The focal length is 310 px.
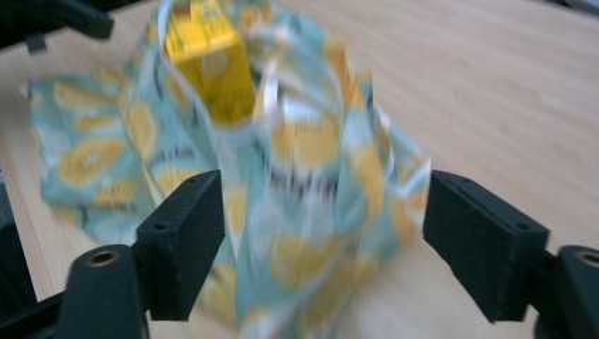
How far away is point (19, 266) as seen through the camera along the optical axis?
261 mm

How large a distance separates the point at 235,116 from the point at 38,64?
32.9cm

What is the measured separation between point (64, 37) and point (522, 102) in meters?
0.542

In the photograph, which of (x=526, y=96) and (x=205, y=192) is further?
(x=526, y=96)

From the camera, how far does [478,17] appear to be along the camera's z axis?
38.0 cm

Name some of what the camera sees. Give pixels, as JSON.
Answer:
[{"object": "bag", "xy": [297, 175]}]

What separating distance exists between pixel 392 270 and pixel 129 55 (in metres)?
0.370

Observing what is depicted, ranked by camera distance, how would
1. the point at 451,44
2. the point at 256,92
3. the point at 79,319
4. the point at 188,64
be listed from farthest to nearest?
the point at 451,44, the point at 256,92, the point at 188,64, the point at 79,319

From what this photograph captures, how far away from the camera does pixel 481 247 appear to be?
0.244ft

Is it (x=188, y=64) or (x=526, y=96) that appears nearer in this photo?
(x=188, y=64)

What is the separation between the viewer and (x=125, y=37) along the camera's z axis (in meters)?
0.393

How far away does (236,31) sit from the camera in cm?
17.0

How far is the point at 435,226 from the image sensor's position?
0.093 metres

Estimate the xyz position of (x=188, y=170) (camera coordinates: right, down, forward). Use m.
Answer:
(-0.069, 0.001, 0.191)

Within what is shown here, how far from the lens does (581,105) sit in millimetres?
273

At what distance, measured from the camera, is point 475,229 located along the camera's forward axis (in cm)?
7.6

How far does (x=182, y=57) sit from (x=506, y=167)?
0.789 feet

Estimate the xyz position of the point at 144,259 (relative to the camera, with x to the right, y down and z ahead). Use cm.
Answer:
(-3.3, 1.9, 6.5)
